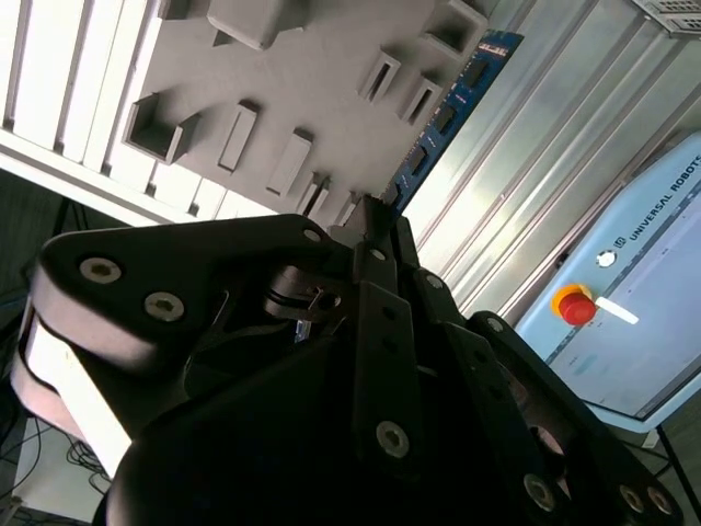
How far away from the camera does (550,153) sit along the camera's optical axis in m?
0.364

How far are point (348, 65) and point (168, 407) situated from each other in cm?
30.8

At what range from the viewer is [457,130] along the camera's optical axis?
14.4 cm

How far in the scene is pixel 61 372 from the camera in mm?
73

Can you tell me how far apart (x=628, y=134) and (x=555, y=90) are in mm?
77

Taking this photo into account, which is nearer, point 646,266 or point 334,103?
point 334,103

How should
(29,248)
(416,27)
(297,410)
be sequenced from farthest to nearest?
(29,248) → (416,27) → (297,410)

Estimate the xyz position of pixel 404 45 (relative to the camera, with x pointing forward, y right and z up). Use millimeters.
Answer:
(318, 41, 159)

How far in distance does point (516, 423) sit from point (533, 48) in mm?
327

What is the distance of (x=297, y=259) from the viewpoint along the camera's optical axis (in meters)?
0.107

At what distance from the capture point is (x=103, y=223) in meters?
1.307

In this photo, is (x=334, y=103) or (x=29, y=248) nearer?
(x=334, y=103)

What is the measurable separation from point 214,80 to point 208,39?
28mm

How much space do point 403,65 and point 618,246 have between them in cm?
23.6

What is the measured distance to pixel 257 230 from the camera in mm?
104

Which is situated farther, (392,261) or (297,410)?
(392,261)

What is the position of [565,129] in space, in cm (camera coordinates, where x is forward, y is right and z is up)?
(35.4, 17.8, 10.7)

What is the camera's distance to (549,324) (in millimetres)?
409

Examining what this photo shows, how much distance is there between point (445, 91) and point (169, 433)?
33.2cm

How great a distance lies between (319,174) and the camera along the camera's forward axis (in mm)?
366

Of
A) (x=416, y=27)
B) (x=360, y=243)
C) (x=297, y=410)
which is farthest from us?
(x=416, y=27)

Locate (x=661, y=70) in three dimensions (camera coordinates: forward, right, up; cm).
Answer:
(33.1, 24.1, 14.7)

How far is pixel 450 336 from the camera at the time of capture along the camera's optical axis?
0.320ft
